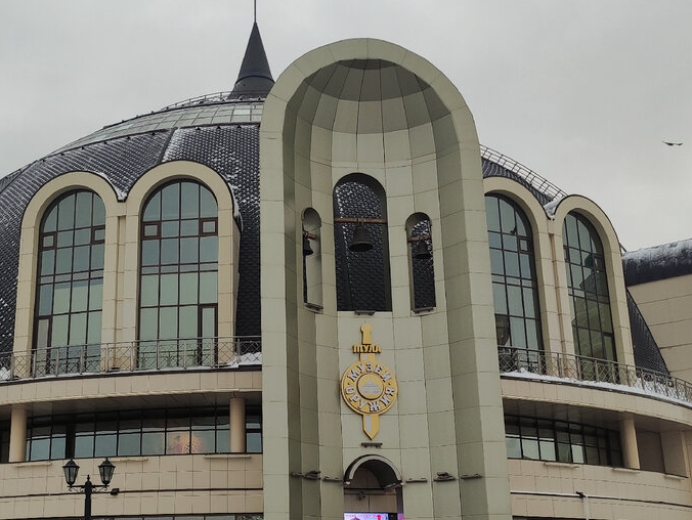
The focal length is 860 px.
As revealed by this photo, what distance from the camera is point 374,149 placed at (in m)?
27.1

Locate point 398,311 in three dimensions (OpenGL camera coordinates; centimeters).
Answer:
(151, -152, -2532)

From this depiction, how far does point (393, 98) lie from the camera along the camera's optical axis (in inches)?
1063

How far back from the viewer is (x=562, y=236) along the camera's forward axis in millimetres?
34421

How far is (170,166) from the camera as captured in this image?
101 ft

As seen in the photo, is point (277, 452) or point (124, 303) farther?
point (124, 303)

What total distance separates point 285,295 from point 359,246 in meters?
2.75

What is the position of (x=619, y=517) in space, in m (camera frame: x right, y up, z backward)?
(9.62, -9.12, -31.01)

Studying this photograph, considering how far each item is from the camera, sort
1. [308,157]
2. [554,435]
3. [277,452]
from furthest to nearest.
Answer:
[554,435] > [308,157] > [277,452]

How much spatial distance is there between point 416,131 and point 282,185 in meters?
4.95

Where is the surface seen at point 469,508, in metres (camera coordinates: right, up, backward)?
(3.31, -6.69, -23.19)

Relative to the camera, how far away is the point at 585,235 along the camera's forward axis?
116ft

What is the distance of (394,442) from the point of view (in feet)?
78.8

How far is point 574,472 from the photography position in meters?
30.4

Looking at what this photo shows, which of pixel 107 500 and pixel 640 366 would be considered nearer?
pixel 107 500

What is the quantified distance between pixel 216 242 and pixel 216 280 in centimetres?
144

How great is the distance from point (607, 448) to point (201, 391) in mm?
16109

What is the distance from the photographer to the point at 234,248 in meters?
29.9

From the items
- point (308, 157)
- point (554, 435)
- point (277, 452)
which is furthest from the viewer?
point (554, 435)

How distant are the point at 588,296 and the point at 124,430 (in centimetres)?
1832

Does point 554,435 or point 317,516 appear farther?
point 554,435

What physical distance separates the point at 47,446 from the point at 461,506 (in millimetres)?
14567

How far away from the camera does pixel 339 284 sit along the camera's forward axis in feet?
102
